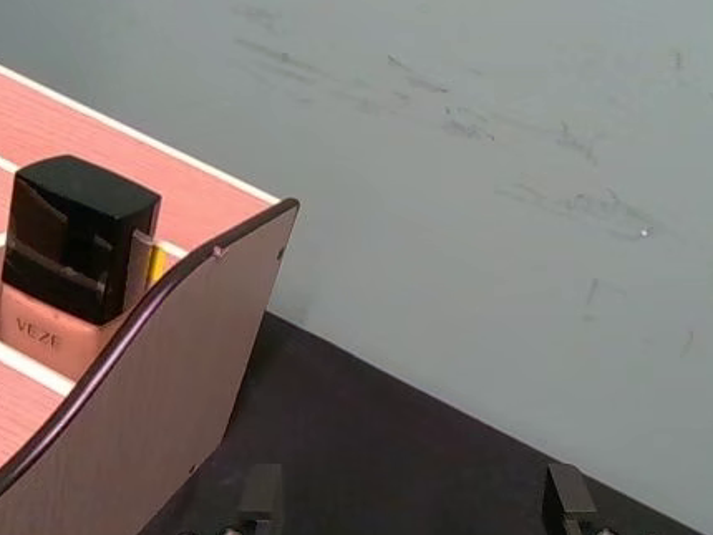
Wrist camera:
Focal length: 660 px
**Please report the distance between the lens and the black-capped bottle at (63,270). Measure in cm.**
20.6 centimeters.

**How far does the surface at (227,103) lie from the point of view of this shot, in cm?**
42.9 centimeters.

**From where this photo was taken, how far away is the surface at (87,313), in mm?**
211 millimeters.

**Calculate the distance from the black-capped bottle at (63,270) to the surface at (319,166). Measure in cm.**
23.5 centimeters.

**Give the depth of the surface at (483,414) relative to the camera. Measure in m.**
0.438 meters.

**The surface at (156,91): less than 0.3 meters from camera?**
No.

